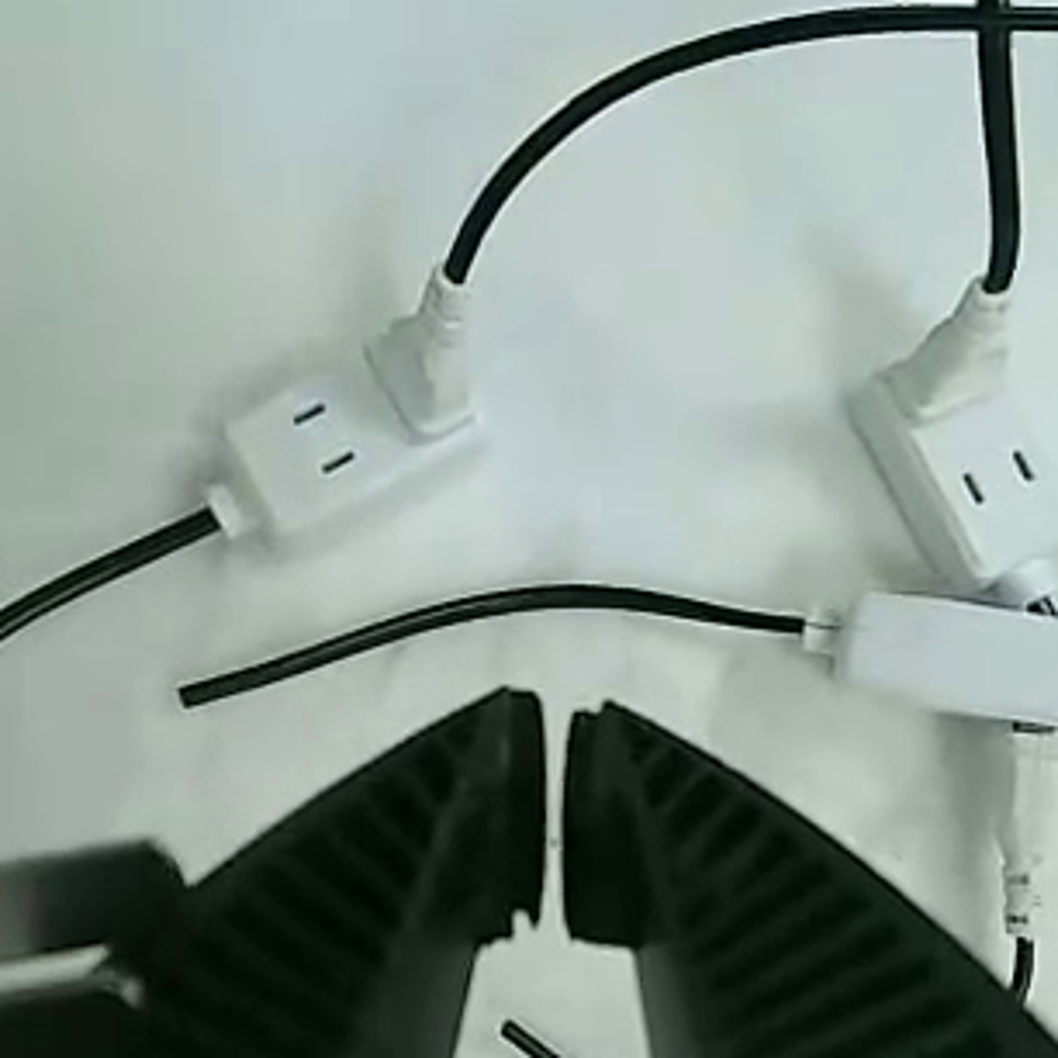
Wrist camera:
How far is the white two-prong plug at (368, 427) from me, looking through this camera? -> 33.7 centimeters, roughly.
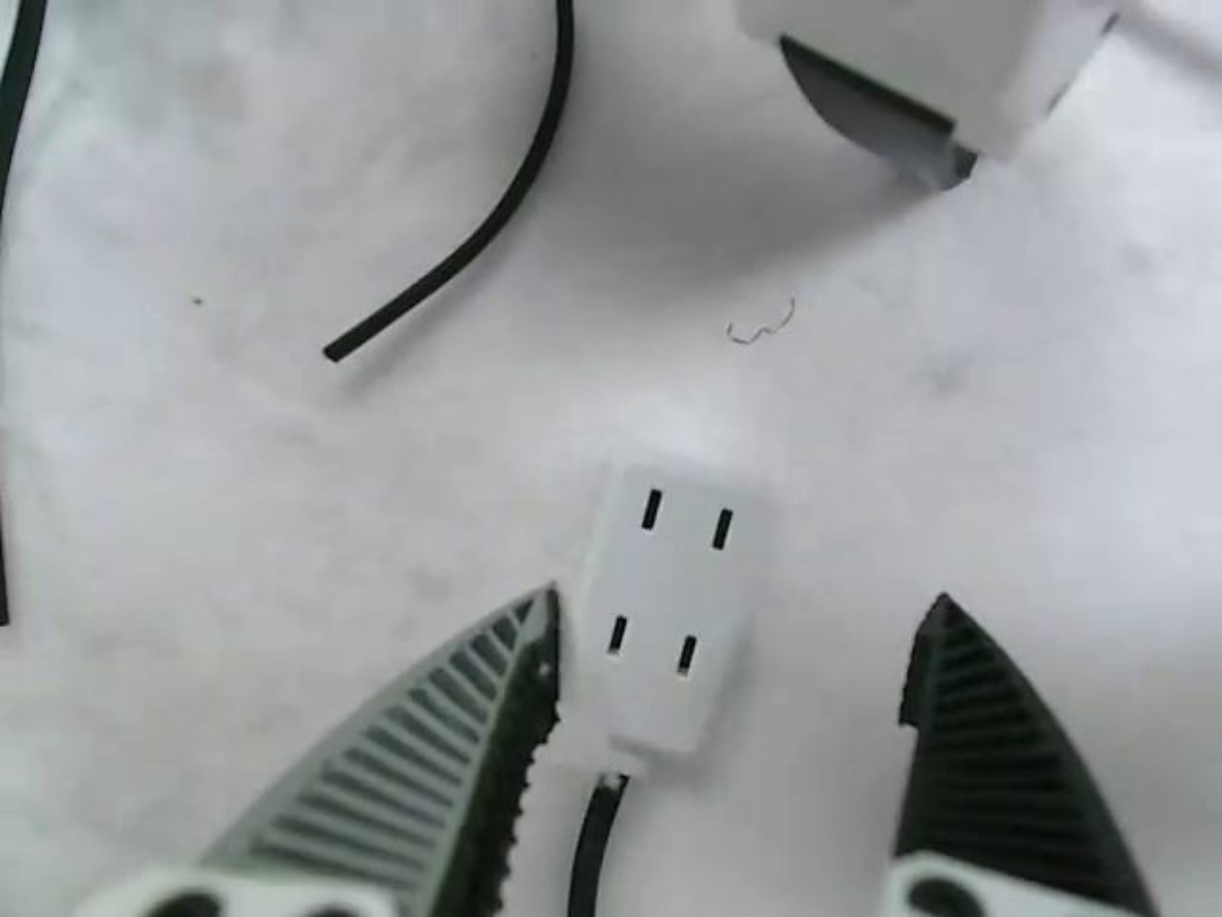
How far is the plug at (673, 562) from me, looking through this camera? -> 16.3 centimeters, roughly.
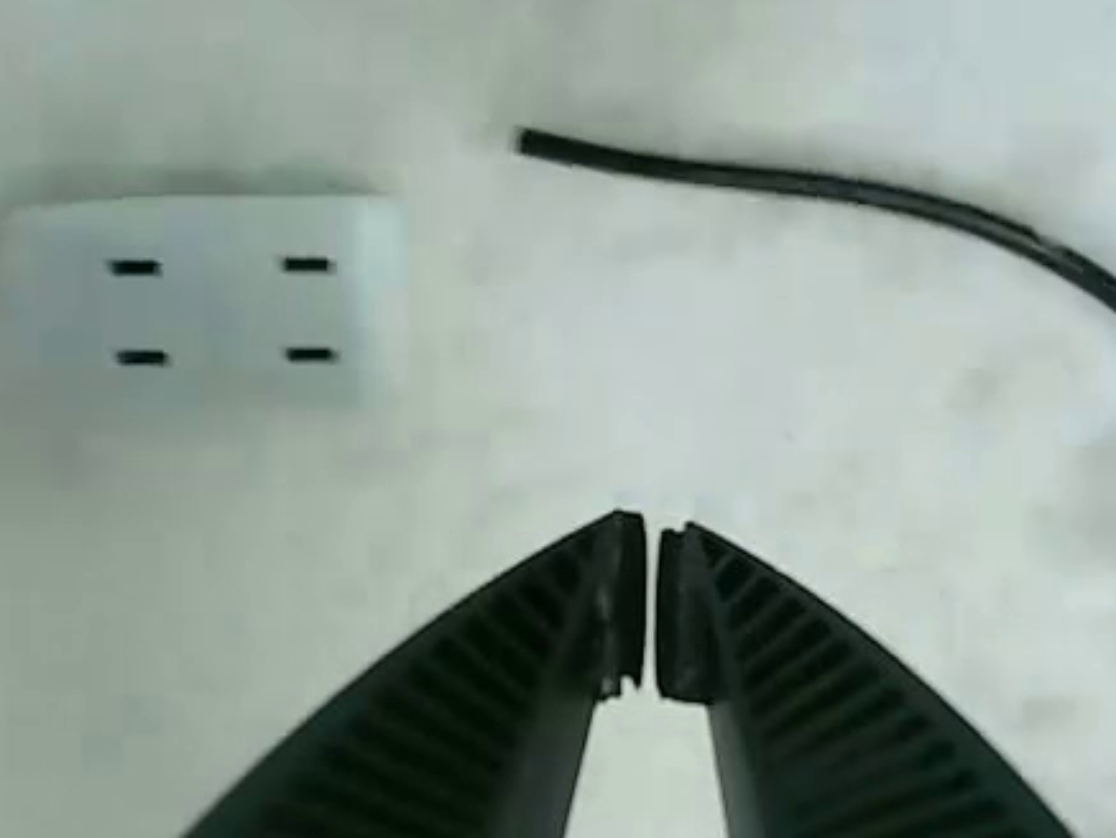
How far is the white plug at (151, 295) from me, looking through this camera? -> 18.2 centimeters, roughly.
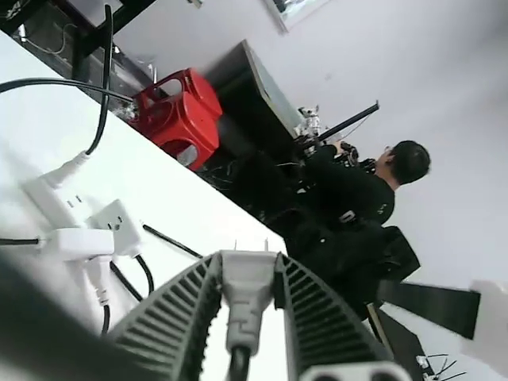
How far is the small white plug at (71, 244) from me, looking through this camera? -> 27.6 centimeters, roughly.
